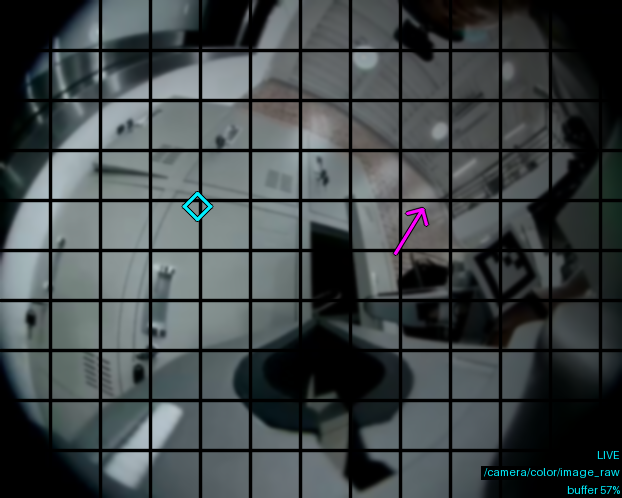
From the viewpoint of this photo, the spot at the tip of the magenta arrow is 81 in away.
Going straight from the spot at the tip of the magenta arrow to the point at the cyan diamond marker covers 110 in.
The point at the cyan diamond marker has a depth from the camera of 9 in.
